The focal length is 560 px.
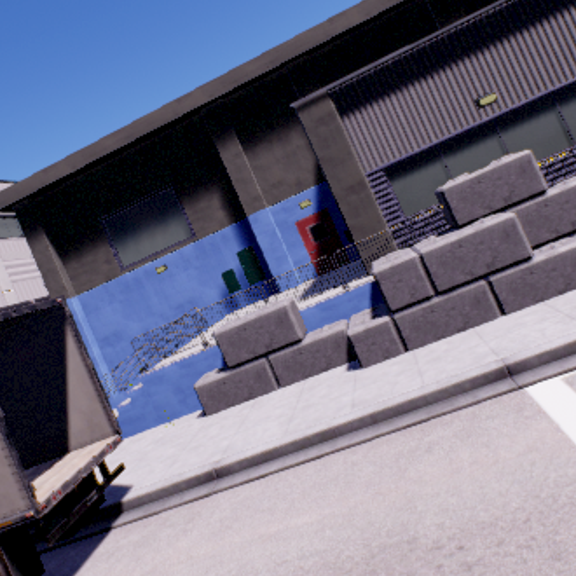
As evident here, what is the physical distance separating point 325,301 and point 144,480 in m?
5.91

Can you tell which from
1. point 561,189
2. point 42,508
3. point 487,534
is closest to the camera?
point 487,534

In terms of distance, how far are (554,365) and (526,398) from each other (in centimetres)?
90

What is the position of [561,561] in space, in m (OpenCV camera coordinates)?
(2.16, 2.17, 4.79)

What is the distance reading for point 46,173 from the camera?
78.7 feet

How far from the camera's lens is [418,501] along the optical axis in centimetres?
653

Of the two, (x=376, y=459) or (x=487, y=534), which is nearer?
(x=487, y=534)

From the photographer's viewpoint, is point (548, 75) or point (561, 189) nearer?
point (561, 189)

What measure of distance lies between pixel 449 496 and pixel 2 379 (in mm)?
8230

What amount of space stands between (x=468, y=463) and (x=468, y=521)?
1181 mm

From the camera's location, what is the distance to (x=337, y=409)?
10.0 metres

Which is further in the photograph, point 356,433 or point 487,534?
point 356,433

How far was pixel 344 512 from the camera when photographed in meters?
6.97

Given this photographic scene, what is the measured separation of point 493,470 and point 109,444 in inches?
246

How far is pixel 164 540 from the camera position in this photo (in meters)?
8.31

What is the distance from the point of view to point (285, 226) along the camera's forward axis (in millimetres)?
23550

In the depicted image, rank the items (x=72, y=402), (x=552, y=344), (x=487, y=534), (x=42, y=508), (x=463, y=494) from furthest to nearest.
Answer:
(x=72, y=402), (x=552, y=344), (x=42, y=508), (x=463, y=494), (x=487, y=534)

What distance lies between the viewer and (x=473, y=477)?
21.5ft

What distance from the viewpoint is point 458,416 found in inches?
329

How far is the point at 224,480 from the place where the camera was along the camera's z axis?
373 inches

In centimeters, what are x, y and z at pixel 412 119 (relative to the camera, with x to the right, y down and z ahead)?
(324, -446, 1470)

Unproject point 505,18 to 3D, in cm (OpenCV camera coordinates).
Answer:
(544, -682, 1408)

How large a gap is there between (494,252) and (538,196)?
1877 mm
